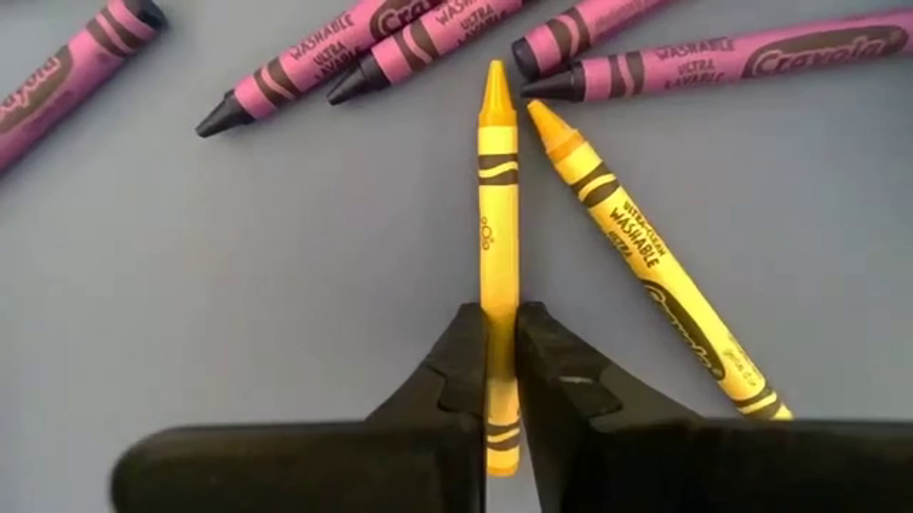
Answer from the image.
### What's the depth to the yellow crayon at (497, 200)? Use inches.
3.7 in.

